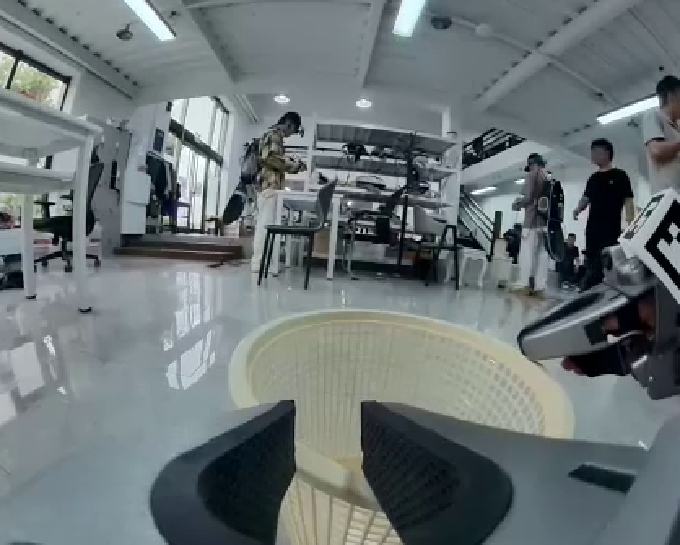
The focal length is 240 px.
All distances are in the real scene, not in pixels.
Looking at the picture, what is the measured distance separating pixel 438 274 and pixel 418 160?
1.462m

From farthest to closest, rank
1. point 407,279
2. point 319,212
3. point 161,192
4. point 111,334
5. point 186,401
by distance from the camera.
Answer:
point 161,192 > point 407,279 > point 319,212 > point 111,334 > point 186,401

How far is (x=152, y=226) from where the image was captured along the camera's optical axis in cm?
396.3

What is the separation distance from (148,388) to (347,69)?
165.08 inches

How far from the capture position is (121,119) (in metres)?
2.918

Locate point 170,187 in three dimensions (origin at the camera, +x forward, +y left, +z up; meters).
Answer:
(4.021, 3.232, 1.651)

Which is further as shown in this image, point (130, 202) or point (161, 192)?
point (161, 192)

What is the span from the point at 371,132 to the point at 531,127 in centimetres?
317.0

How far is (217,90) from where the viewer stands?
3175 mm

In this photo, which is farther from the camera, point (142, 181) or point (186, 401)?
point (142, 181)

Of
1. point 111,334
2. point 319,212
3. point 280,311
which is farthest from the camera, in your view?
point 319,212

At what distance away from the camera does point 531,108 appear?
3.085m

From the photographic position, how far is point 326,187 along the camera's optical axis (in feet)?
5.330

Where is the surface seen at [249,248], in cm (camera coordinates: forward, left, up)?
(374.3, 142.3, 39.3)

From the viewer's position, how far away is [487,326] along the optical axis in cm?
119.4

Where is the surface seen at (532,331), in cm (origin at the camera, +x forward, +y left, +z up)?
(19.0, -17.6, -5.2)

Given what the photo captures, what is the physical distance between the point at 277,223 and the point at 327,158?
1.398 metres

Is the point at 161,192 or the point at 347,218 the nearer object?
the point at 347,218

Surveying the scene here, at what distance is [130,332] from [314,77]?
160.41 inches

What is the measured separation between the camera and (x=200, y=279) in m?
1.775

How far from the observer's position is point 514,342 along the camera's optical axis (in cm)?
96.5

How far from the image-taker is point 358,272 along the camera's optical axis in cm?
299.3

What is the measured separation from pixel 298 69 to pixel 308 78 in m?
0.210
